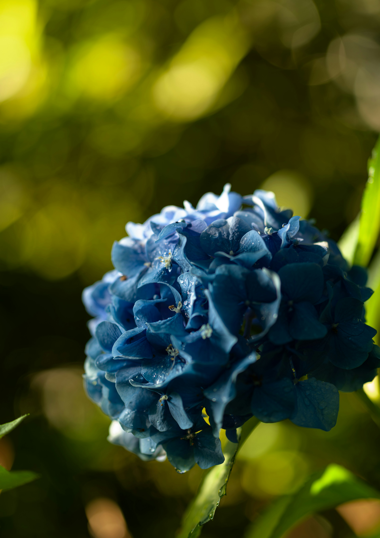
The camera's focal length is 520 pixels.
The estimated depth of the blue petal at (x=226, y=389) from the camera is 23.1 cm.
